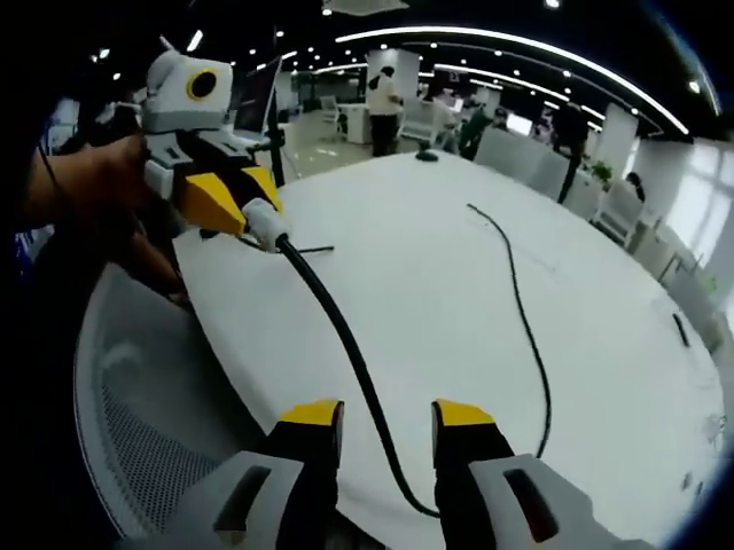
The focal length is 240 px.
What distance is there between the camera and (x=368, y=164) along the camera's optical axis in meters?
0.804

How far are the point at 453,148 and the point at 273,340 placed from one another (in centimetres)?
331.5

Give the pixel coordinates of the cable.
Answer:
(349, 343)

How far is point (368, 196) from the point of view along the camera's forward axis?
60.0cm

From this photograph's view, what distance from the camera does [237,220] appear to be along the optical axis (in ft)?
0.353

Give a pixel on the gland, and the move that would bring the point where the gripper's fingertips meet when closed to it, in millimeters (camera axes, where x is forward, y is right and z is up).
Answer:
(262, 217), offset (-13, -64, 97)

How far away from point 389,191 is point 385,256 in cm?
28.7

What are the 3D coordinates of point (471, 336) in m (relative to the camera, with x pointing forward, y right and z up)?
(0.320, 0.133, -0.073)

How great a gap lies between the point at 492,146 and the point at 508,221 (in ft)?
2.098

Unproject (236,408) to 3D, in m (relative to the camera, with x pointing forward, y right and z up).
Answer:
(0.226, -0.168, -0.147)

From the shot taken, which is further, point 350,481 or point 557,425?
point 557,425

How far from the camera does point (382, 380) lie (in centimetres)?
26.8

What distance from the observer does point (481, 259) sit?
0.448 meters

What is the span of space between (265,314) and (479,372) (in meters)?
0.303

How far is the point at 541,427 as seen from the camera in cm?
21.9

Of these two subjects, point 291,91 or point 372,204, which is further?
point 291,91

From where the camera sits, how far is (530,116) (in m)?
2.119

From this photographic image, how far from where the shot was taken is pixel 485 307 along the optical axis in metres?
0.360

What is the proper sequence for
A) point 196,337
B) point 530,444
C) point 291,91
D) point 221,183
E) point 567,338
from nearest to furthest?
point 221,183
point 530,444
point 196,337
point 567,338
point 291,91
